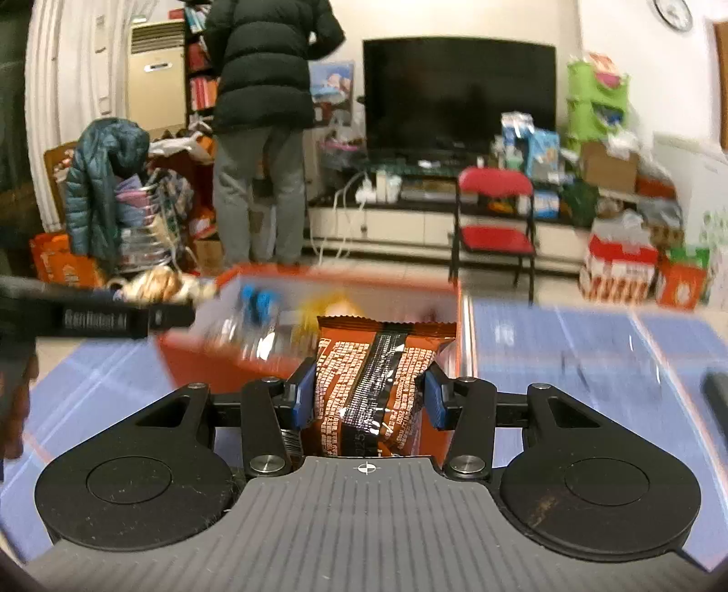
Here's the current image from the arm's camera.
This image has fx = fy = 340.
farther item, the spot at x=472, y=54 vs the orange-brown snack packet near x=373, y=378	the spot at x=472, y=54
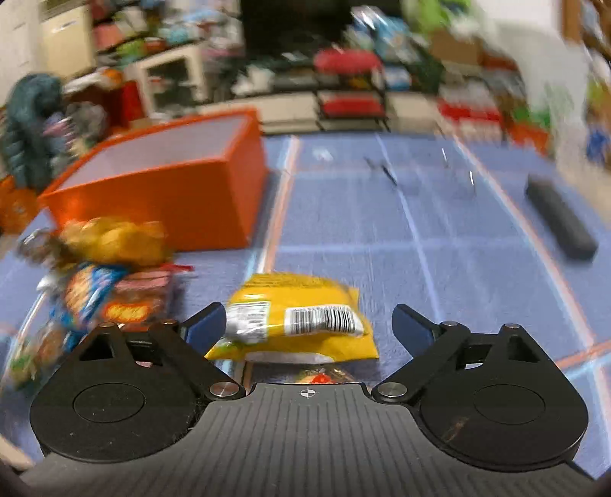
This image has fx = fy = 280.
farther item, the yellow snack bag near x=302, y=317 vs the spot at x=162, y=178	the spot at x=162, y=178
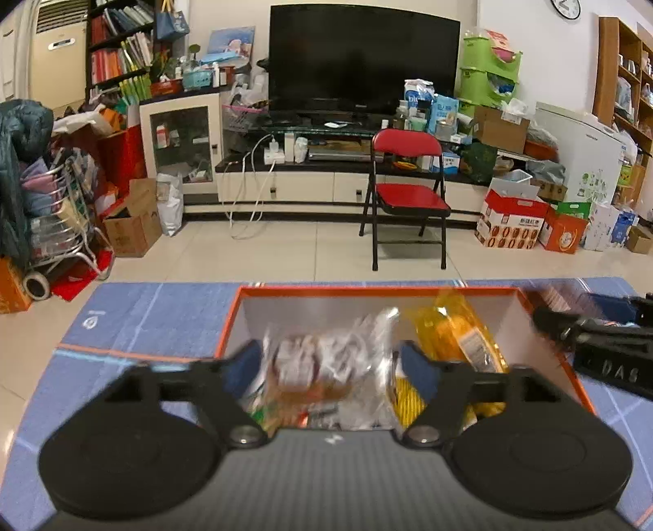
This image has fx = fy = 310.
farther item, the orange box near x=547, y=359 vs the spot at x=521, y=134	the spot at x=521, y=134
